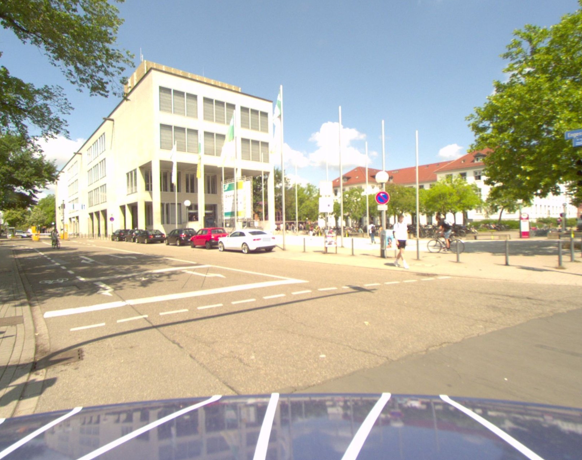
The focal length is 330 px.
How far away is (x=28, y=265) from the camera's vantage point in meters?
15.6

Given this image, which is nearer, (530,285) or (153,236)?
(530,285)

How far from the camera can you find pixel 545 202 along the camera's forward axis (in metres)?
64.1

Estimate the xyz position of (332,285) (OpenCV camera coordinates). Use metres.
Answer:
(1.03, 1.43, 8.57)

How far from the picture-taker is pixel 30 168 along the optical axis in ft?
154

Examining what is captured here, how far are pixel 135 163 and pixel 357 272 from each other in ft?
125

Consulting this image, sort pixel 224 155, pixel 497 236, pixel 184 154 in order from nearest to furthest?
pixel 224 155 → pixel 497 236 → pixel 184 154

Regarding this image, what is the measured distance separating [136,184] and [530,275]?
42.9 metres

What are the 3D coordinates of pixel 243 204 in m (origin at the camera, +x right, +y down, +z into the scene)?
(-3.93, -2.05, 26.33)

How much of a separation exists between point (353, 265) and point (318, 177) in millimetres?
5809

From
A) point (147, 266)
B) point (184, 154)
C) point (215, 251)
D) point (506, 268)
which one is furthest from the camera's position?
point (184, 154)

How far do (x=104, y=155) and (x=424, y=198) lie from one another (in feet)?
160

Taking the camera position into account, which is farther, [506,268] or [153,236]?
[153,236]

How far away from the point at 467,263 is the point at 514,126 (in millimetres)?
6075

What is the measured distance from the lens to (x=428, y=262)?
12.8 metres

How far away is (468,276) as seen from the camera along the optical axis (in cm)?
1005

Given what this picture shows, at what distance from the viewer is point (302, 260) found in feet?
49.3

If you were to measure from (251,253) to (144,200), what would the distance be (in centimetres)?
2648

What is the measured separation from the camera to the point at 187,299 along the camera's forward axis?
752 centimetres

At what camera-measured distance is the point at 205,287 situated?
29.3 ft

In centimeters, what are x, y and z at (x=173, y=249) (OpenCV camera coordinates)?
(-915, 148, 2495)

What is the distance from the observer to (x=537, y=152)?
13.8 meters

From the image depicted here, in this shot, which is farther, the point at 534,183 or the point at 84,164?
the point at 84,164
